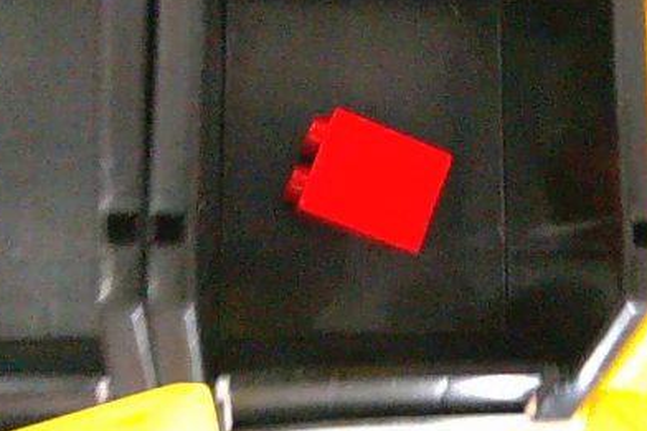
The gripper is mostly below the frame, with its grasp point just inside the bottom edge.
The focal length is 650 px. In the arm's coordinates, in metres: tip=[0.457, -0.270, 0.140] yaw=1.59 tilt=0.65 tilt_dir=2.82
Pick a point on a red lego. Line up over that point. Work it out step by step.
Red lego: at (373, 180)
Spot straight below the gripper: (326, 354)
Offset right in the image ≈ 0.014 m
Offset up in the image ≈ 0.050 m
Image right, in the arm's axes = (cos(yaw), sin(yaw)) = (cos(1.59), sin(1.59)) = (-0.019, 1.000)
Image up, in the arm's axes = (-sin(yaw), cos(yaw)) = (-1.000, -0.019)
Move = offset right × image right + offset up × image up = 0.014 × (-0.019, 1.000) + 0.050 × (-1.000, -0.019) = (-0.050, 0.013) m
Target = tip + move = (0.457, -0.270) + (-0.050, 0.013) = (0.407, -0.257) m
Length of the move = √((-0.050)² + 0.013²) = 0.052 m
Lined up before moving (within 0.02 m)? 0.052 ≥ 0.02, so no
